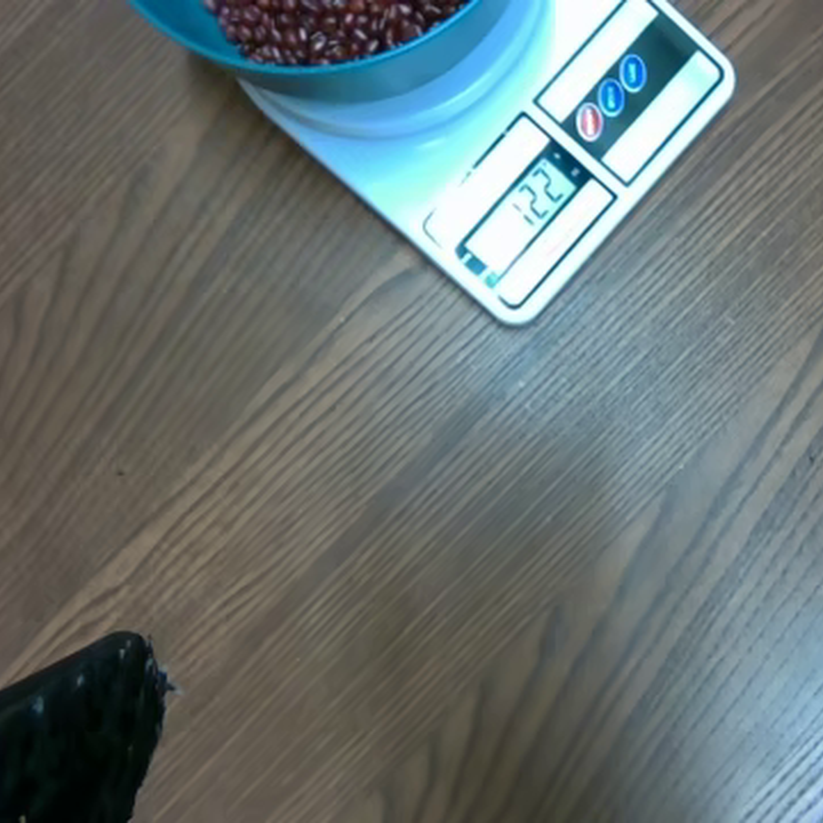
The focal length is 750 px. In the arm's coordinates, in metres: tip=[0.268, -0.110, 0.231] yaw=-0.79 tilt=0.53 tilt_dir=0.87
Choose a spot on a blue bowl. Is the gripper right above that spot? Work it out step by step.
Blue bowl: at (373, 78)
Where the gripper would land: (546, 526)
Error right in the image ≈ -0.060 m
Error up in the image ≈ 0.162 m
Image right, in the arm's axes = (cos(yaw), sin(yaw)) = (cos(-0.79), sin(-0.79)) = (0.704, -0.710)
Image up, in the arm's axes = (-sin(yaw), cos(yaw)) = (0.710, 0.704)
Move = error right × image right + error up × image up = -0.060 × (0.704, -0.710) + 0.162 × (0.710, 0.704) = (0.073, 0.157) m
Goal = tip + move = (0.268, -0.110) + (0.073, 0.157) = (0.341, 0.047) m
Length of the move = √(0.073² + 0.157²) = 0.173 m
Lined up (within 0.02 m)? 0.173 ≥ 0.02, so no
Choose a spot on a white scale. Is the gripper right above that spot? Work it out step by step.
White scale: at (506, 161)
Where the gripper would land: (546, 526)
Error right in the image ≈ -0.017 m
Error up in the image ≈ 0.158 m
Image right, in the arm's axes = (cos(yaw), sin(yaw)) = (cos(-0.79), sin(-0.79)) = (0.704, -0.710)
Image up, in the arm's axes = (-sin(yaw), cos(yaw)) = (0.710, 0.704)
Move = error right × image right + error up × image up = -0.017 × (0.704, -0.710) + 0.158 × (0.710, 0.704) = (0.100, 0.123) m
Goal = tip + move = (0.268, -0.110) + (0.100, 0.123) = (0.368, 0.013) m
Length of the move = √(0.100² + 0.123²) = 0.159 m
Lined up (within 0.02 m)? 0.159 ≥ 0.02, so no
